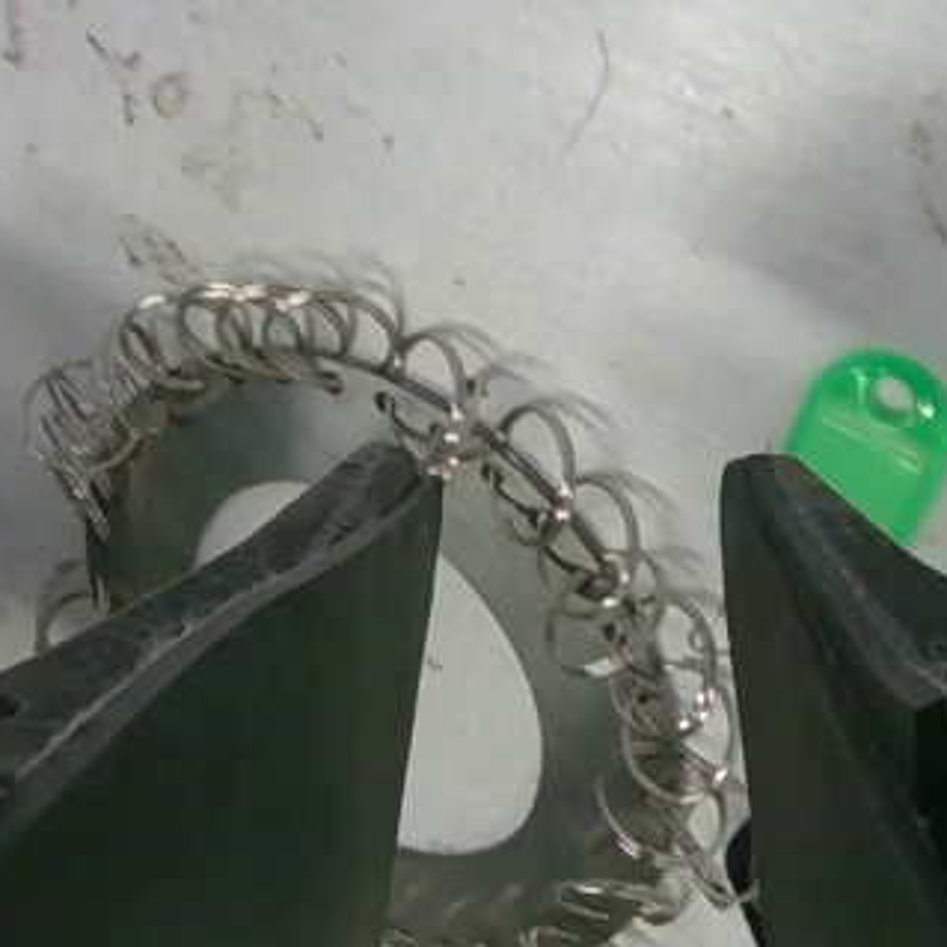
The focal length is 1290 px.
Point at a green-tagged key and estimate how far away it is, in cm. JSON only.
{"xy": [874, 428], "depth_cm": 18.5}
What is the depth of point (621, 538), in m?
0.21
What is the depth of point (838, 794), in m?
0.08
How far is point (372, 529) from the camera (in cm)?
11.1
